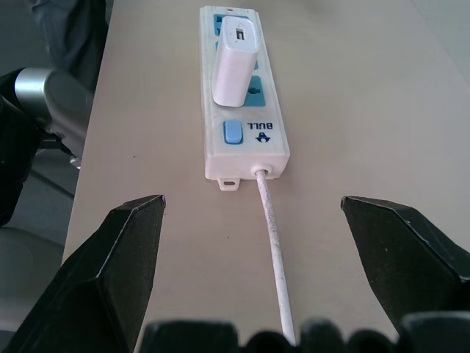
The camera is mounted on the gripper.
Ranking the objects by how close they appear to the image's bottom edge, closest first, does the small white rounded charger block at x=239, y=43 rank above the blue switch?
No
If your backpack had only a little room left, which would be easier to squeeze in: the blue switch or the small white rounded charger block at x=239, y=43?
The blue switch
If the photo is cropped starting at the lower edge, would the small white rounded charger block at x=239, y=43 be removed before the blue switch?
No
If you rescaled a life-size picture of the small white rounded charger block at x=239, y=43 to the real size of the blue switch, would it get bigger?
No
